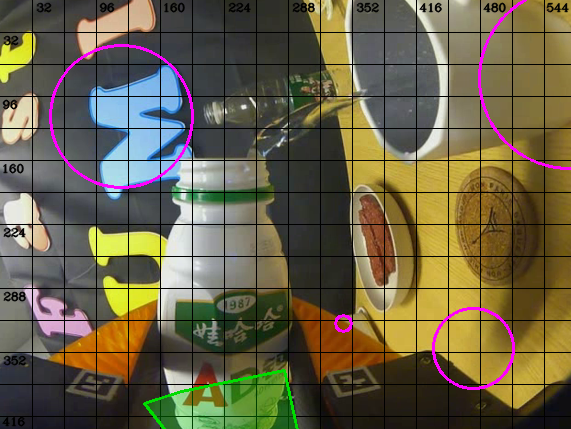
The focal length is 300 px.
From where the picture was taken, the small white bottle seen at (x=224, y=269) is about 4.0 inches away.
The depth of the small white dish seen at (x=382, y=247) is 14.2 inches.
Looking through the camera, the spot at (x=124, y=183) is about 28.8 inches away.
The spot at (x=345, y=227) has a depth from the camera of 29.4 inches.
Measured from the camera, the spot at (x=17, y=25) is 21.0 inches away.
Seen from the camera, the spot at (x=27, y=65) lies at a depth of 24.3 inches.
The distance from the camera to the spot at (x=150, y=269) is 31.1 inches.
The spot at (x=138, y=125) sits 27.4 inches from the camera.
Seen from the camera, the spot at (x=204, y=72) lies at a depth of 26.0 inches.
